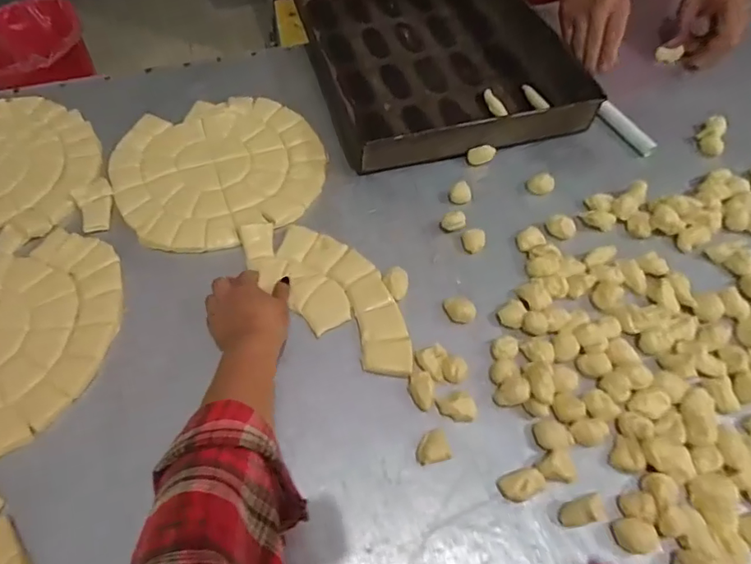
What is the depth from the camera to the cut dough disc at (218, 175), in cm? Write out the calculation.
Edge pixels: (107, 175), (325, 175)
Physical size across the view: about 32.2 cm
Size in the image = 325 - 107 = 218 px
Focal length: about 500 px
Distance = focal length * physical size / size in the image = 500 * 32.2 / 218 = 73.9 cm
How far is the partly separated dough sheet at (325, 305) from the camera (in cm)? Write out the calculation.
Edge pixels: (244, 224), (410, 373)
Physical size across the view: about 27.7 cm
Size in the image = sqrt((410 - 244)^2 + (373 - 224)^2) = 223 px
Distance = focal length * physical size / size in the image = 500 * 27.7 / 223 = 62.1 cm
